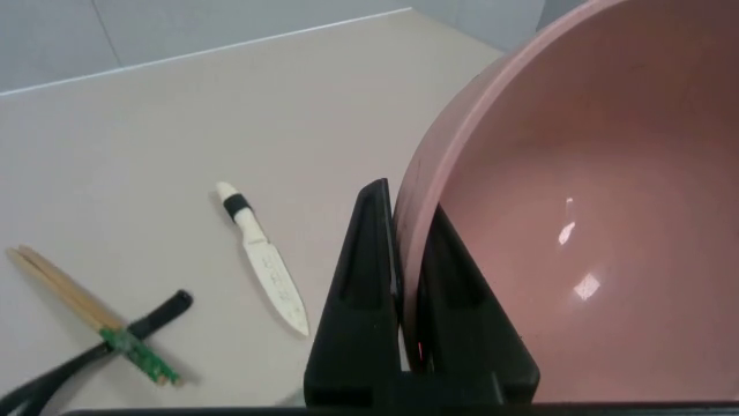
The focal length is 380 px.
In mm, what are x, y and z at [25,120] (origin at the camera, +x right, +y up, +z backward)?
(-456, 123, -500)

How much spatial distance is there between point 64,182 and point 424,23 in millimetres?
794

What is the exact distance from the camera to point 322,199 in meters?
0.436

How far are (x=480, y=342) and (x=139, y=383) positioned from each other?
298 mm

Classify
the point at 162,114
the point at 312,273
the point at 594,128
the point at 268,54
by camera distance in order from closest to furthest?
1. the point at 594,128
2. the point at 312,273
3. the point at 162,114
4. the point at 268,54

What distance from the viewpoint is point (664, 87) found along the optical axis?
120 millimetres

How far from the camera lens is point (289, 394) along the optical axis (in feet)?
0.913

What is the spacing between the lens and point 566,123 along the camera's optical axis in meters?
0.132

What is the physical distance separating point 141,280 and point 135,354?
0.093 meters

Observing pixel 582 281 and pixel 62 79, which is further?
pixel 62 79

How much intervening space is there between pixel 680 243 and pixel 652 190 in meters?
0.023

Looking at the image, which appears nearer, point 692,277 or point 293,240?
point 692,277

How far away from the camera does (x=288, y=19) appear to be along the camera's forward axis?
2.347 feet

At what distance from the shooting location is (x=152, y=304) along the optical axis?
1.056 ft

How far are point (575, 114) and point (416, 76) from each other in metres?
0.617

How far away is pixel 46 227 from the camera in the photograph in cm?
37.3

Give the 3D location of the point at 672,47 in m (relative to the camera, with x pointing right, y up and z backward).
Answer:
(0.089, 0.048, -0.108)

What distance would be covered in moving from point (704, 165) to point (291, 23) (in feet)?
2.417

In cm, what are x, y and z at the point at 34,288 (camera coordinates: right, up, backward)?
(-28.9, -6.5, -32.4)

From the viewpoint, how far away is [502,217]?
5.65 inches

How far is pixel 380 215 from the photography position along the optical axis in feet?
0.319

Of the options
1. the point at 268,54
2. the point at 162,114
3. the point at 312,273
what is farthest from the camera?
the point at 268,54

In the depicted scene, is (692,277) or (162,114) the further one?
(162,114)
